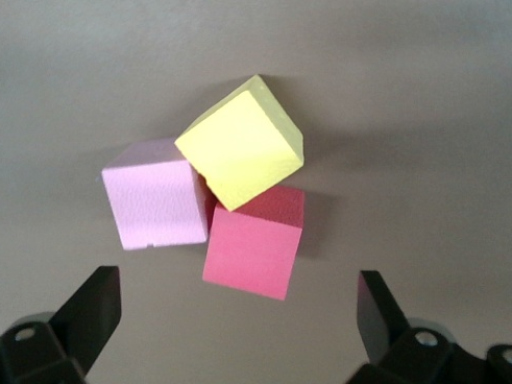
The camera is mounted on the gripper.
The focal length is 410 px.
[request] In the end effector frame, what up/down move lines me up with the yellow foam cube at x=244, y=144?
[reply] 5.0 cm up.
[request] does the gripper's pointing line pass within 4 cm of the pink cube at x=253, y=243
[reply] Yes.
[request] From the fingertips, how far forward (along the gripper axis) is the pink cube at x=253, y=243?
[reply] 10.9 cm.
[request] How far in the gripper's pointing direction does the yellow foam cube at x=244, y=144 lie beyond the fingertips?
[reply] 9.2 cm.
